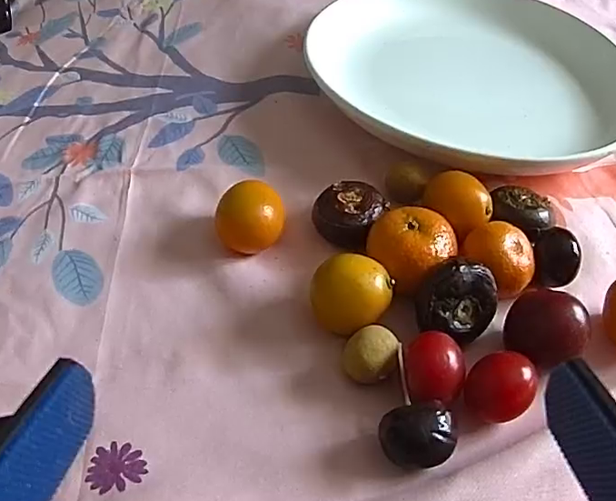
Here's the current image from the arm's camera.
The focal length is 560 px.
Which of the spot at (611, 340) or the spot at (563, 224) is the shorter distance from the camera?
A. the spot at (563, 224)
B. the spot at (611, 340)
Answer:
B
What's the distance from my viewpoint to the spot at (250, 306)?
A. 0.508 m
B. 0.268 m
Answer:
B
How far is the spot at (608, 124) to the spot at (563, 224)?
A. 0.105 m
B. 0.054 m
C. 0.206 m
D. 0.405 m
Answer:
A
